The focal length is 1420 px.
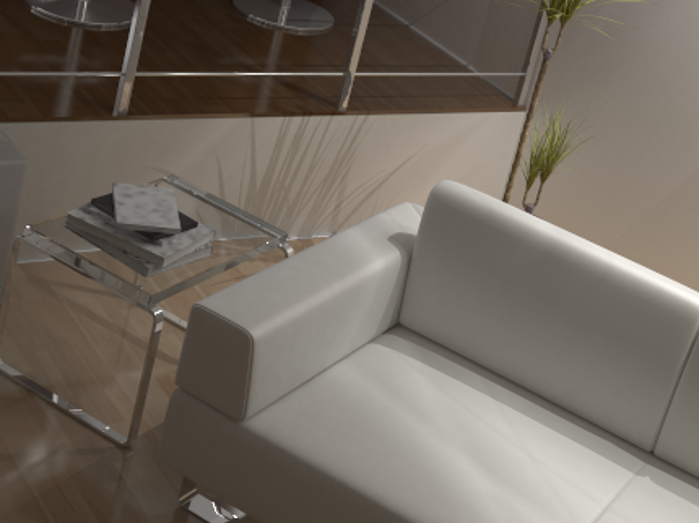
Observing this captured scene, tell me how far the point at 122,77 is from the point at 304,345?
1292 mm

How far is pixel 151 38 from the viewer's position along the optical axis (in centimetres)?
478

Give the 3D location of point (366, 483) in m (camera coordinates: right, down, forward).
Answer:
(0.04, 0.43, 2.99)

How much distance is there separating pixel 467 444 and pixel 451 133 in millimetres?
1908

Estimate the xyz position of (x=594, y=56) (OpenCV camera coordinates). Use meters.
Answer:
(0.82, -0.68, 4.70)

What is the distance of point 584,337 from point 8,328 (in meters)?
1.54

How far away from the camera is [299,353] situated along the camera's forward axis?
3186mm

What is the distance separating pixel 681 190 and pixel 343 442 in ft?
5.91

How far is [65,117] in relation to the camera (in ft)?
13.3

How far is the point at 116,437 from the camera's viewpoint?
142 inches

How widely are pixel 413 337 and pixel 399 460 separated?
522 millimetres

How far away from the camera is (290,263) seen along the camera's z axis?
3.31 metres

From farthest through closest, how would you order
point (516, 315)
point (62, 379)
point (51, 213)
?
point (51, 213) → point (62, 379) → point (516, 315)

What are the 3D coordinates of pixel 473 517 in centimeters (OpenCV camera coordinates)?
(25, 50, 295)

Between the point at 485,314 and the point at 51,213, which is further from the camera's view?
the point at 51,213

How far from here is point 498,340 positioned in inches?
135

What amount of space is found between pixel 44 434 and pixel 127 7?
187 cm

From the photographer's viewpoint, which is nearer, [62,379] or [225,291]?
[225,291]

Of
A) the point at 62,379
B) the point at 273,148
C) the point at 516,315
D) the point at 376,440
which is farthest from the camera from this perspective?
the point at 273,148

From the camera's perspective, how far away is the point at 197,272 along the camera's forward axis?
3563 millimetres

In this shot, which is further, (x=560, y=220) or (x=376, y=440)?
(x=560, y=220)

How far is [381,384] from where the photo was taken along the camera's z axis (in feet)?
10.8

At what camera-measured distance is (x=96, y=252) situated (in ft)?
11.6
